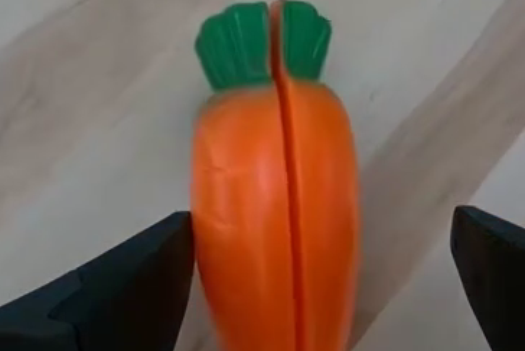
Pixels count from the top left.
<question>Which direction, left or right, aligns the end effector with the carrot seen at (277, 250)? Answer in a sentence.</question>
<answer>The answer is left.</answer>
